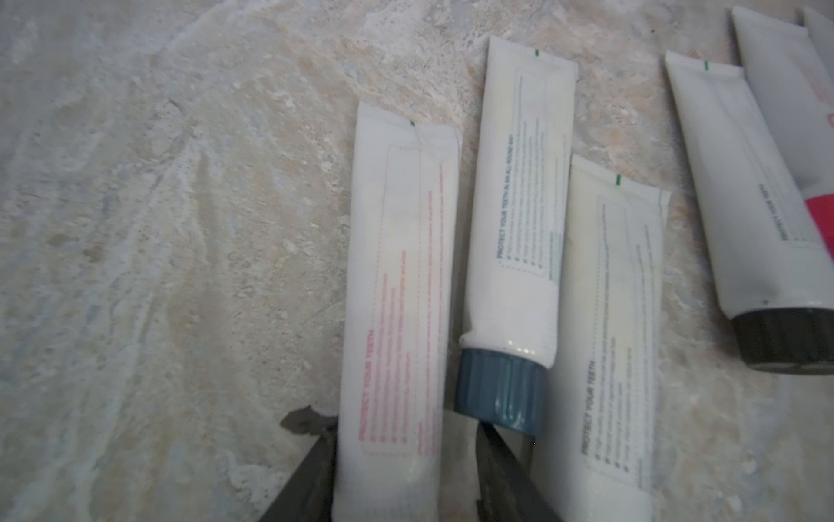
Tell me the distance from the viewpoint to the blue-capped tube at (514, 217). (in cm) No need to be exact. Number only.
11
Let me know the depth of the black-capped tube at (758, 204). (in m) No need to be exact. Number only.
0.13
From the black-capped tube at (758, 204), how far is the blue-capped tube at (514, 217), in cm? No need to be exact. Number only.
11
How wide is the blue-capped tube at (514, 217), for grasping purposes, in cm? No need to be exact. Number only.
3
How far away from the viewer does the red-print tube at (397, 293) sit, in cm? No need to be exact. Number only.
9
